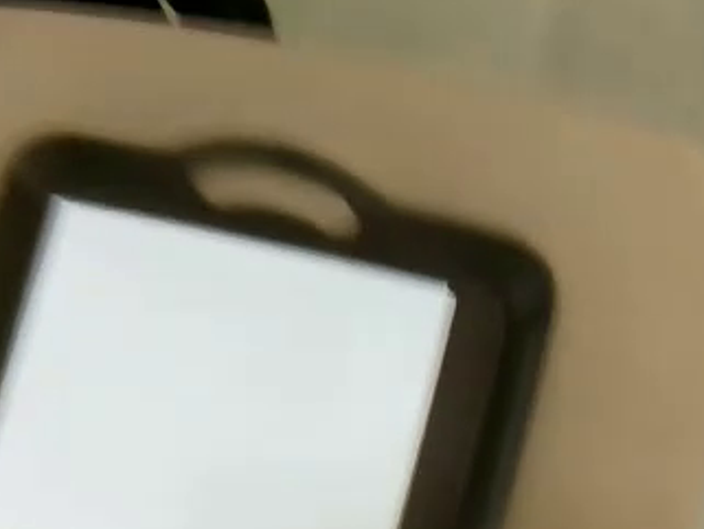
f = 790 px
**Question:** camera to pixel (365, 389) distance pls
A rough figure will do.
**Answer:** 15 inches

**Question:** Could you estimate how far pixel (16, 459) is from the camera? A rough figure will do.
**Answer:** 15 inches

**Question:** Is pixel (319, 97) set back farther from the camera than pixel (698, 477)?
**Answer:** yes

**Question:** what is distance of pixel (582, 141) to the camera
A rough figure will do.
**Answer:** 16 inches

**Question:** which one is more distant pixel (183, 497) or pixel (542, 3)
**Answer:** pixel (542, 3)

